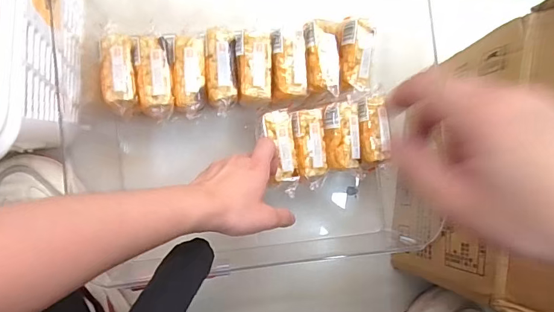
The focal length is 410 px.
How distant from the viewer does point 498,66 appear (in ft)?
1.190

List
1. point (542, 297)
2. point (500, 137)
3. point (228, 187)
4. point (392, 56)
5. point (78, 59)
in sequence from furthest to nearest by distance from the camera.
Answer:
point (392, 56) → point (78, 59) → point (228, 187) → point (542, 297) → point (500, 137)

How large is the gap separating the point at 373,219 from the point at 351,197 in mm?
39

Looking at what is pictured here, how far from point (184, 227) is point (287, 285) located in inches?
9.33

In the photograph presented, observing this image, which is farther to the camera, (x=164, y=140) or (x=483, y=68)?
(x=164, y=140)

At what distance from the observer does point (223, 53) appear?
0.453 m

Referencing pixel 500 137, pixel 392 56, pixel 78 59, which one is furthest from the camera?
pixel 392 56

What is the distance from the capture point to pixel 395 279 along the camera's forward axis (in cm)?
51.0

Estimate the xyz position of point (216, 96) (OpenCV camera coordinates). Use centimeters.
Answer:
(-6.6, -6.4, 45.2)

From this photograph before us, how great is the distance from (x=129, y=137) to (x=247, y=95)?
15.2cm

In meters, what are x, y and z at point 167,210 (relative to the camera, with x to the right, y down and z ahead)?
(-0.078, 0.039, 0.289)

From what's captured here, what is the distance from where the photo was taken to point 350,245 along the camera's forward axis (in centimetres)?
51.0

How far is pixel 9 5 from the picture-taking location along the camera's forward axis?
0.258m

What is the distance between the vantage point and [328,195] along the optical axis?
51.8cm

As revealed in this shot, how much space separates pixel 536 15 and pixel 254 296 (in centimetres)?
40.2

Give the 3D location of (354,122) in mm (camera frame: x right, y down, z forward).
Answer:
(88, -38, 469)

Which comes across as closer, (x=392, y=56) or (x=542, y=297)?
(x=542, y=297)

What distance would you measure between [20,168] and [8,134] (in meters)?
0.192

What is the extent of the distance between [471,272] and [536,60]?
0.185m

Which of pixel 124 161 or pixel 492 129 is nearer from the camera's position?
pixel 492 129

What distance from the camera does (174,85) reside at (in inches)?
17.64

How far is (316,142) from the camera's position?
1.503ft

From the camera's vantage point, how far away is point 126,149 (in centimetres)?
48.2
